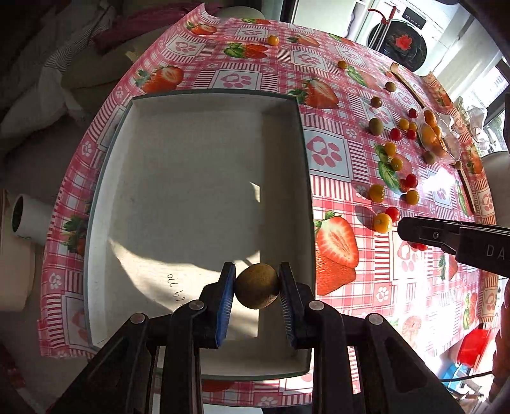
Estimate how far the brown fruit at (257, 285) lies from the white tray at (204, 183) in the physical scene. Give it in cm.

12.9cm

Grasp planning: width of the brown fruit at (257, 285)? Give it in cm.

Somewhere near 2.7cm.

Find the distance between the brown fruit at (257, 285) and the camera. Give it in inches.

The brown fruit at (257, 285) sits about 4.1in away.

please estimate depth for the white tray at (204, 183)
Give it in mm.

I'd say 196mm.

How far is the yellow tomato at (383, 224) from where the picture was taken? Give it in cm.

19.1cm from the camera.

